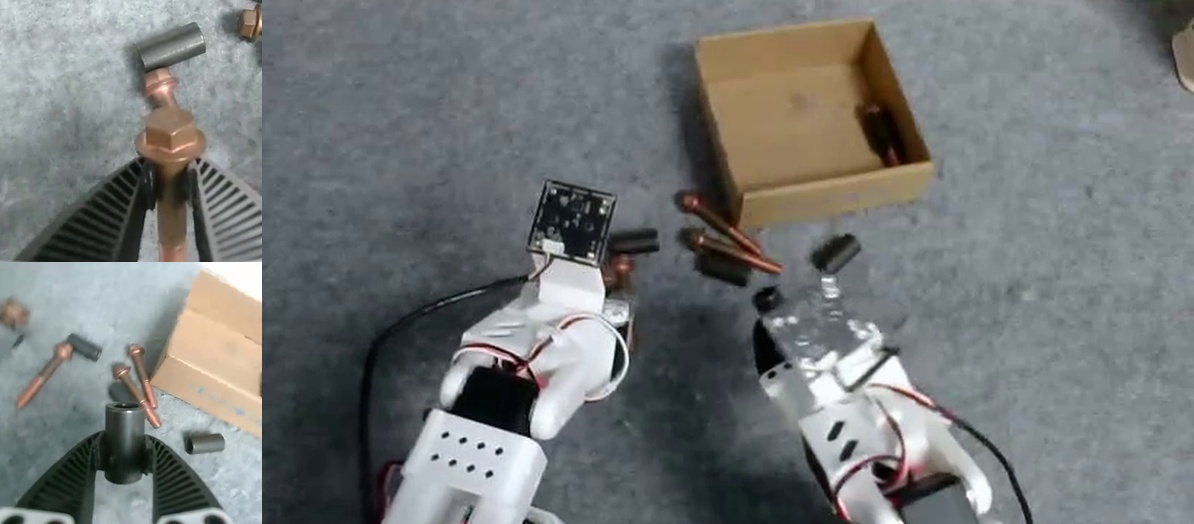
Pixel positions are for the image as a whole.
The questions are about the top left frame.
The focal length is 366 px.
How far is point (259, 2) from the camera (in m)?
0.212
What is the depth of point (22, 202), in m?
0.182
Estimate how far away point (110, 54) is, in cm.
20.4
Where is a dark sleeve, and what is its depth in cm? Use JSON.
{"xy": [171, 46], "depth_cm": 18.9}
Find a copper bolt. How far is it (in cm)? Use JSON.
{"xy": [171, 145], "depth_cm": 10.7}
